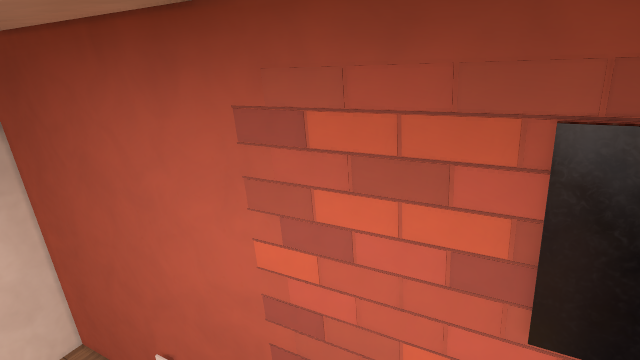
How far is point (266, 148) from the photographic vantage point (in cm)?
187.8

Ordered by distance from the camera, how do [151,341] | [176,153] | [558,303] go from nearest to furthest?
[558,303] → [176,153] → [151,341]

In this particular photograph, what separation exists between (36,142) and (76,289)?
1.439m

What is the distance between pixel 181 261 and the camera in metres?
2.595

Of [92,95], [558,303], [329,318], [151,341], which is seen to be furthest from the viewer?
[151,341]

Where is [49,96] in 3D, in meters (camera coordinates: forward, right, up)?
(2.734, -1.862, 0.575)

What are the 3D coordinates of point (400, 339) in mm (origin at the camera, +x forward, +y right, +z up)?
(1855, 376, -745)

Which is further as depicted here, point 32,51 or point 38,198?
point 38,198

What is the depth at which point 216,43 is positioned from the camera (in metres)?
1.814

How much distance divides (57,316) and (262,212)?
3.112 m

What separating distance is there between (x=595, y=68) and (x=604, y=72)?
1.00 inches

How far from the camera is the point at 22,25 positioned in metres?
2.467

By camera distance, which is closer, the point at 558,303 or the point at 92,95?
the point at 558,303

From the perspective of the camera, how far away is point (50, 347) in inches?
150.75

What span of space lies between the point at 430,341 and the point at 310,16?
1468 millimetres

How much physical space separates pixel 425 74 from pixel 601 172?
0.609 meters

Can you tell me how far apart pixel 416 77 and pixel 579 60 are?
481mm

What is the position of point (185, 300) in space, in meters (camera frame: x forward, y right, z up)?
(2.740, -0.928, -0.831)

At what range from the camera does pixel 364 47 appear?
1.461 m

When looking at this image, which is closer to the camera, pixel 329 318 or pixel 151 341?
pixel 329 318

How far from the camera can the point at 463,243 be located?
1524mm

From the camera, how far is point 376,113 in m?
1.525

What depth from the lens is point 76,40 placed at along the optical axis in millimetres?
2354
